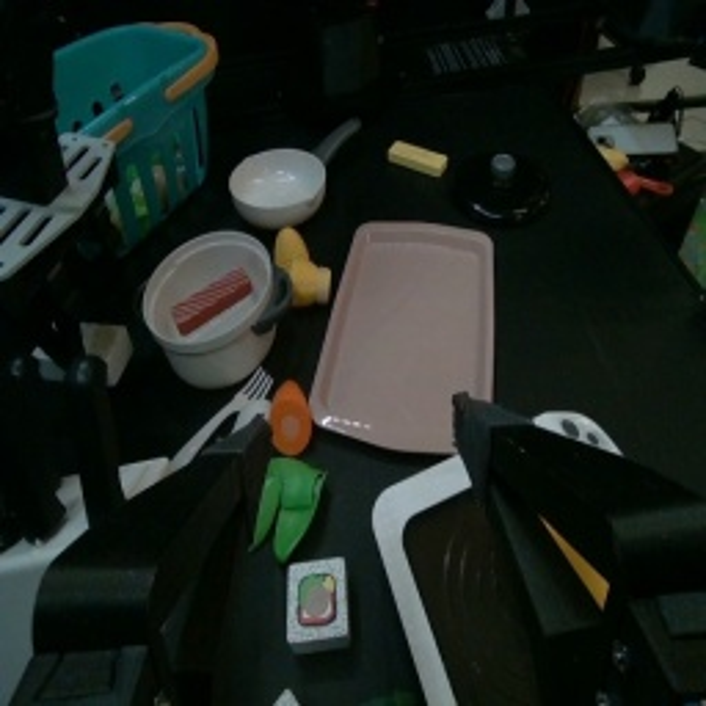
Q: Which lies at the greater depth: the spot at (86, 437) or the spot at (100, 621)?
A: the spot at (86, 437) B: the spot at (100, 621)
A: A: the spot at (86, 437)
Q: Report the point-to-point distance between the spot at (296, 420) and the spot at (100, 621).
A: 10.9 inches B: 5.2 inches
A: A: 10.9 inches
Q: Report the depth difference of the spot at (296, 420) with respect to the spot at (45, 619).
A: 43.4 inches B: 21.7 inches C: 86.8 inches D: 10.9 inches
A: D: 10.9 inches
